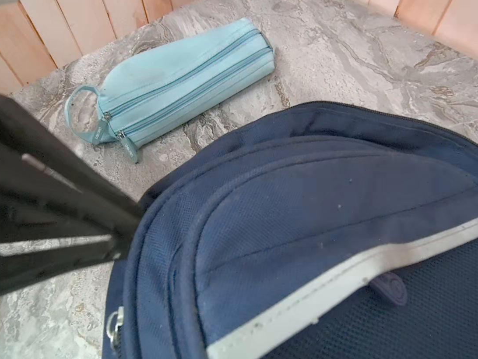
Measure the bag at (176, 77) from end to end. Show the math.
Real size ≈ 24.5 cm
Edges: (85, 139), (254, 26)
Size in pixels = sqrt((254 - 85)^2 + (139 - 26)^2) = 203 px
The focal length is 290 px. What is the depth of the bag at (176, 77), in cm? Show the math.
Depth = focal length * real size / size in pixels = 290 * 24.5 / 203 = 35.0 cm
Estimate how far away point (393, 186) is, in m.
0.165
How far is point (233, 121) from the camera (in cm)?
35.9
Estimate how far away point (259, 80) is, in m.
0.378
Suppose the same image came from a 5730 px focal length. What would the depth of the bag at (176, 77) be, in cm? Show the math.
Depth = focal length * real size / size in pixels = 5730 * 24.5 / 203 = 691.6 cm
